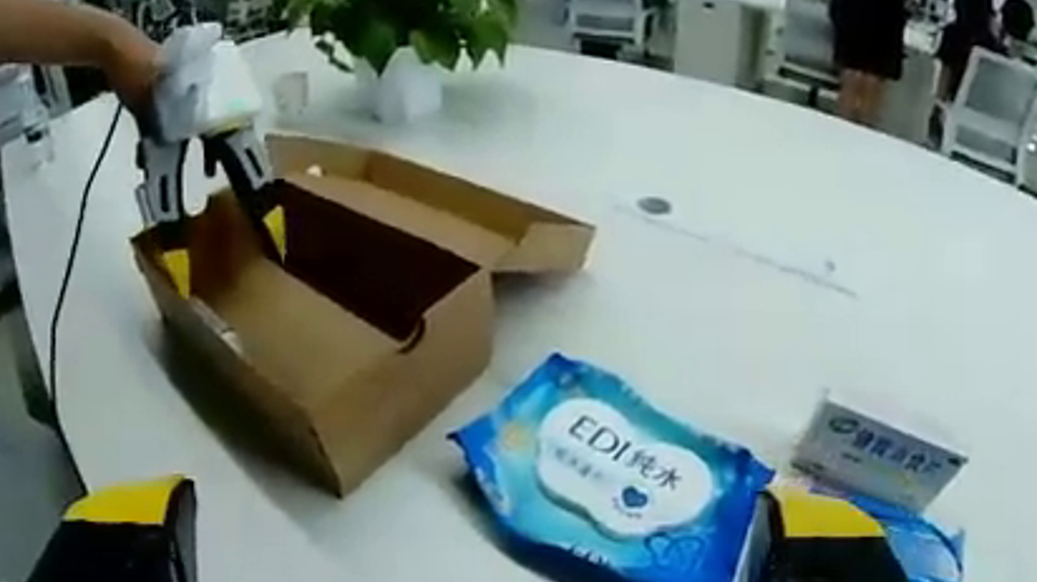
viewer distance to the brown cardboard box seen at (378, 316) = 438mm
